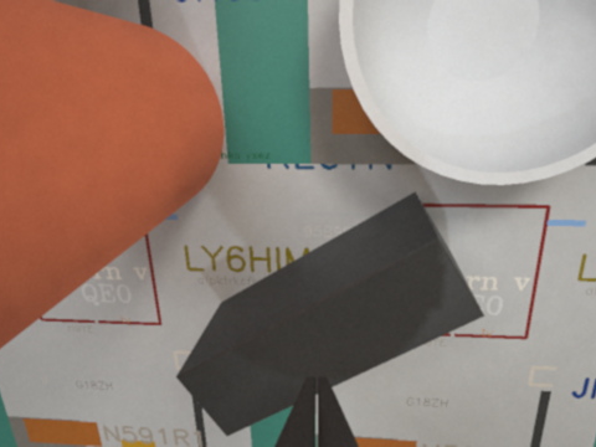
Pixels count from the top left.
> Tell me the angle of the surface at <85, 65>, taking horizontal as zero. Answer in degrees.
89 deg.
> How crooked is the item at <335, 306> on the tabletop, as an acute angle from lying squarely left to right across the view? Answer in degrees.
34 deg.
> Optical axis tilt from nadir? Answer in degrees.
21 deg.
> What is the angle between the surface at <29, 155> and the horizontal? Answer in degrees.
89 deg.
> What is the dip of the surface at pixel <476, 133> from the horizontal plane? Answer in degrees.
45 deg.
